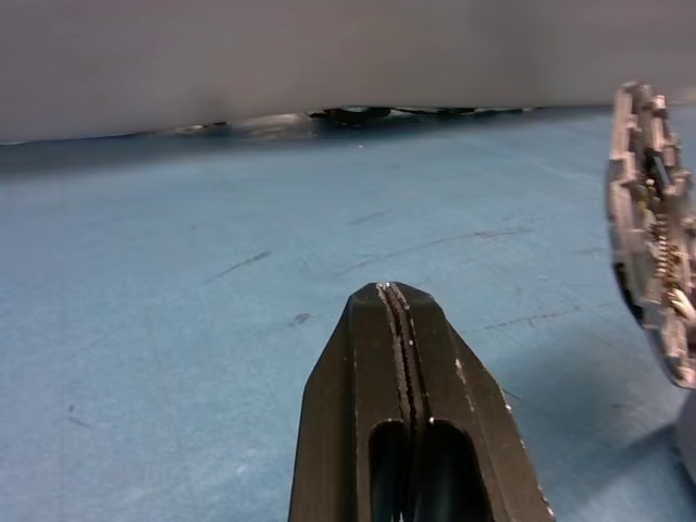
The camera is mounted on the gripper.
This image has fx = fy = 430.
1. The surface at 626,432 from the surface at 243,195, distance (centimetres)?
~28.7cm
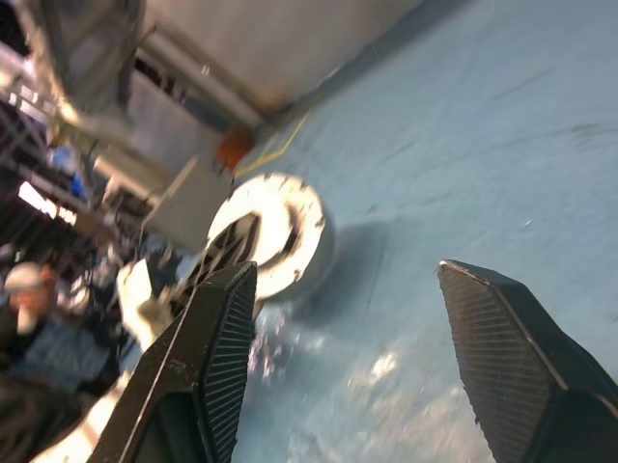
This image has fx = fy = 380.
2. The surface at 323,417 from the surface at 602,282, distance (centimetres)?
~15.6cm
